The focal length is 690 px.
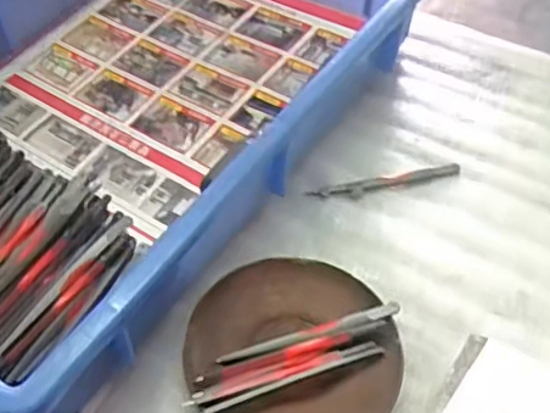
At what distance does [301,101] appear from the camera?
1.344ft

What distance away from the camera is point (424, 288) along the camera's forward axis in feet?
1.384

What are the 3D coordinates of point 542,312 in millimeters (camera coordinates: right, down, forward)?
(151, 60, 416)

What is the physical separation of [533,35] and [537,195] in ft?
0.560

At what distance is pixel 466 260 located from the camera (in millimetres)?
437

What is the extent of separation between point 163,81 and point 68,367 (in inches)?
11.02

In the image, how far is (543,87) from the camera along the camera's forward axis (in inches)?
20.76

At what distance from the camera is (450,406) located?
323 mm

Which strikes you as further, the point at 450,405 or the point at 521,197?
the point at 521,197

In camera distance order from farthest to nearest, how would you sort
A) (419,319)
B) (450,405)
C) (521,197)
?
1. (521,197)
2. (419,319)
3. (450,405)

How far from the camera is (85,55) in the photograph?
1.803 feet

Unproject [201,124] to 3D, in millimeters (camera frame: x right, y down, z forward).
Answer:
(-55, -60, 500)

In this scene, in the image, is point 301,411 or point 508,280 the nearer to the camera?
point 301,411

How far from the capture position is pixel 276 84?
1.734 ft

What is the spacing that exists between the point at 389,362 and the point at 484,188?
5.91 inches

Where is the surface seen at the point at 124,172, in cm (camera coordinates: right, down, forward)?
(-10.6, -2.4, 47.4)

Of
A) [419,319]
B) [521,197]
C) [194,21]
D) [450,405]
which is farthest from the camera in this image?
[194,21]

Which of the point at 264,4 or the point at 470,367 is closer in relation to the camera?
the point at 470,367

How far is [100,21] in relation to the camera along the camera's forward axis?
575 mm

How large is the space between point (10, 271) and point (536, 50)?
1.385ft

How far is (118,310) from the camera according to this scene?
32.5 cm

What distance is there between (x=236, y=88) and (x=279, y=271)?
16.8 cm

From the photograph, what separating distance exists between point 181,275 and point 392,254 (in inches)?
5.20
